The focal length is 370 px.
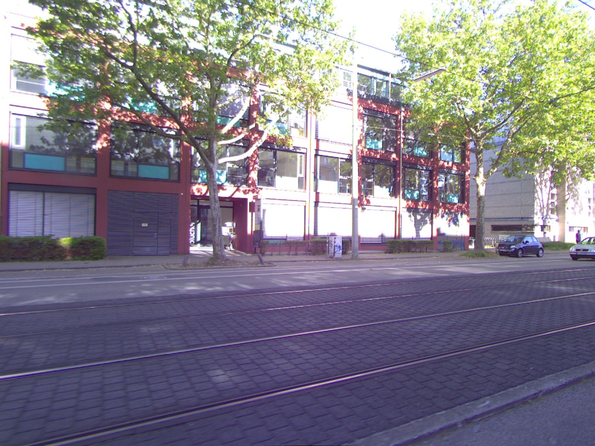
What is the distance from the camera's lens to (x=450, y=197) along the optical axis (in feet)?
97.1

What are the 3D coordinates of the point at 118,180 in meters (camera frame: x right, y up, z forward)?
(-8.58, 1.99, 17.98)

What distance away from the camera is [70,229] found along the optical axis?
677 inches

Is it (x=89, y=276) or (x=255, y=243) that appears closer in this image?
(x=89, y=276)

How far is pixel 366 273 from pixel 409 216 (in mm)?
16808

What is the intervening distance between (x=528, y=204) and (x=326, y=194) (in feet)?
76.8

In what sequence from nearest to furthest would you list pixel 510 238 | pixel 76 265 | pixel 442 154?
pixel 76 265 < pixel 510 238 < pixel 442 154

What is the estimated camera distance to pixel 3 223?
16.0 meters

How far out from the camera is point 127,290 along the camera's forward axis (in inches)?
328

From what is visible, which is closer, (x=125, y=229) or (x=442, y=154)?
(x=125, y=229)

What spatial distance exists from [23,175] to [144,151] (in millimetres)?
10672

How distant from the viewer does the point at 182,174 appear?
1939cm

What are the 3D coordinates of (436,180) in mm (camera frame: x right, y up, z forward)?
(13041, 3822, 33867)

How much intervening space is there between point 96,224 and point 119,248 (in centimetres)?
151

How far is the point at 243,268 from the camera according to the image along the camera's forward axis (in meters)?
13.3

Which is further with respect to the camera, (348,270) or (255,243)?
(255,243)

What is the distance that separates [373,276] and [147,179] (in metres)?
13.1

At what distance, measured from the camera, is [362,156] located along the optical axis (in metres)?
25.1

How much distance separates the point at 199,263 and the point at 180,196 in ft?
20.7

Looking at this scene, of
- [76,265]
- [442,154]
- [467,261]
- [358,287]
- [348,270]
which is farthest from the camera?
[442,154]

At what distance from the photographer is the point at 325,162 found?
28.3 meters

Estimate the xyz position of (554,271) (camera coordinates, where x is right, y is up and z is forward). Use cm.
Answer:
(882, -158, 1222)

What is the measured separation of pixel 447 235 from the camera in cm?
2885
